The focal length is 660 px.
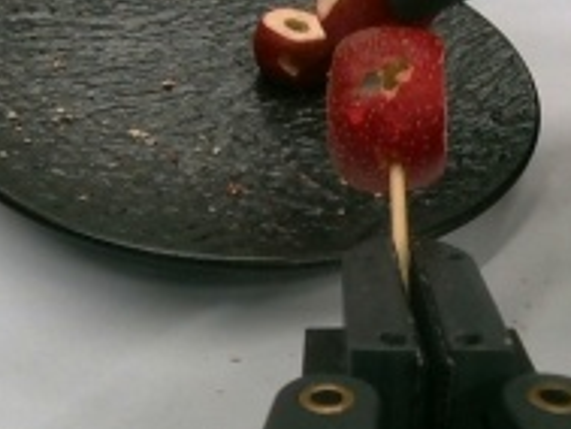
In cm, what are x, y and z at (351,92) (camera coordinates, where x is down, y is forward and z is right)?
(-2.1, 11.5, 1.2)

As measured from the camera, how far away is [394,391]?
2.98 inches

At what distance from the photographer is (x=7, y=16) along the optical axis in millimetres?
252

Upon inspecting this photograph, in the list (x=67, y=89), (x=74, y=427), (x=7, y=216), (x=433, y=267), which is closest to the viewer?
(x=433, y=267)

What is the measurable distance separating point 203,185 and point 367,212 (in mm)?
51

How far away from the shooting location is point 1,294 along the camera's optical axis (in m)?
0.183

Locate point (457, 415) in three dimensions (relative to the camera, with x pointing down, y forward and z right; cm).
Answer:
(2.3, 7.4, 2.0)

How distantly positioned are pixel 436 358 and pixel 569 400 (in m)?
0.016

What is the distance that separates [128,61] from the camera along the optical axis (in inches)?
9.96

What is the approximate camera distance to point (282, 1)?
0.962 feet

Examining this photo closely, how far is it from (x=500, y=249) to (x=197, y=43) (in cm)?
14.3

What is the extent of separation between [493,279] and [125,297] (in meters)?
0.110

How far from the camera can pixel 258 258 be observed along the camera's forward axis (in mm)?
169

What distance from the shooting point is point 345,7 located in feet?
0.522

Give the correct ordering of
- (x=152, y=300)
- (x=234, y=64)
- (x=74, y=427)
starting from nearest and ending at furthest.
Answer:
(x=74, y=427) < (x=152, y=300) < (x=234, y=64)

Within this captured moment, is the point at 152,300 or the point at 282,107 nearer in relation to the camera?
the point at 152,300

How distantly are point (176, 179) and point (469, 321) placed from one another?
14.0 cm

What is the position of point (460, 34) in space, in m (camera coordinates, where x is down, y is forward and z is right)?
(-0.075, 0.273, 0.073)

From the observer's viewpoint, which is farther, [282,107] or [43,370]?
[282,107]

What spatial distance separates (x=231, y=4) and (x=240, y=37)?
25mm

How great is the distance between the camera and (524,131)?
221mm

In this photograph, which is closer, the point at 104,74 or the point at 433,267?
the point at 433,267

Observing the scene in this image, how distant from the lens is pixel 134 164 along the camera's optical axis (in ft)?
0.687
